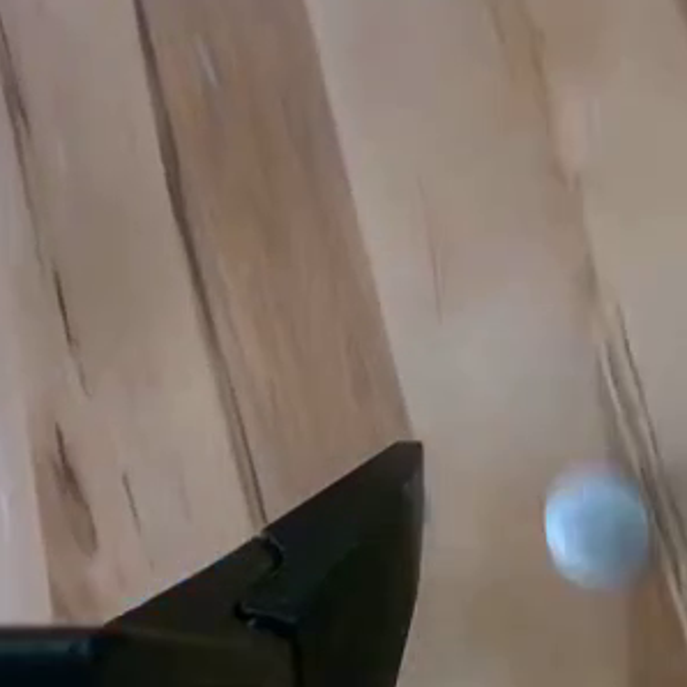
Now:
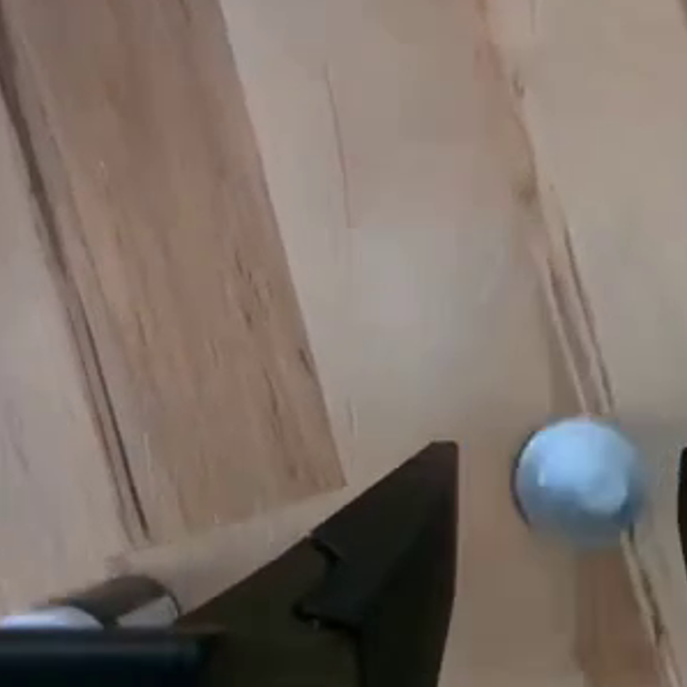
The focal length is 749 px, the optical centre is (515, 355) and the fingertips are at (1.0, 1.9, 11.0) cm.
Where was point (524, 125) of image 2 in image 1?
[584, 227]
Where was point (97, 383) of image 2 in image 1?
[241, 441]
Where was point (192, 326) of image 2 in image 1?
[313, 396]
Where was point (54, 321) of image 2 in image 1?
[208, 390]
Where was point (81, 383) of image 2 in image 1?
[229, 441]
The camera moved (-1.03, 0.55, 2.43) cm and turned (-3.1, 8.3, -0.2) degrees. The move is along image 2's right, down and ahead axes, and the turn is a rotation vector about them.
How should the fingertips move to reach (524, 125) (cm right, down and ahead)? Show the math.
Same point in image 1: (584, 227)
Lens distortion: small
Corrected for the turn = (584, 227) rotated by (3.1, -8.3, 0.2) degrees = (476, 185)
Disparity in y = 185 - 125 = 60 px
Pixels from centre = 185 - 355 = -170 px
Depth = (focal length · move down - pixels from centre · move ahead) / disparity = (749 · 0.55 - (-170) · 2.43) / 60 = (411.95 - (-413.1)) / 60 = 825.05 / 60 = 13.8 cm
Right of the camera = (x - centre x) · depth / focal length = (524 - 515) · 13.8 / 749 = 0.2 cm
Down from the camera = (y - centre y) · depth / focal length = (125 - 355) · 13.8 / 749 = -4.2 cm
Offset = (right, down, depth) - fingertips = (0.2, -4.2, 13.8) - (1.0, 1.9, 11.0) = (-0.8, -6.1, 2.8) cm
Between the fingers? no
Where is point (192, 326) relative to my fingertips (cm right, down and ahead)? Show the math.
Same point in image 1: (313, 396)
Lens distortion: small
Corrected for the turn = (313, 396) rotated by (3.1, -8.3, 0.2) degrees = (191, 355)
Disparity in y = 355 - 326 = 29 px
Pixels from centre = 355 - 355 = 0 px
Depth = (focal length · move down - pixels from centre · move ahead) / disparity = (749 · 0.55 - 0 · 2.43) / 29 = (411.95 - 0) / 29 = 411.95 / 29 = 14.2 cm
Right of the camera = (x - centre x) · depth / focal length = (192 - 515) · 14.2 / 749 = -6.1 cm
Down from the camera = (y - centre y) · depth / focal length = (326 - 355) · 14.2 / 749 = -0.5 cm
Offset = (right, down, depth) - fingertips = (-6.1, -0.5, 14.2) - (1.0, 1.9, 11.0) = (-7.1, -2.4, 3.2) cm
Between the fingers? no
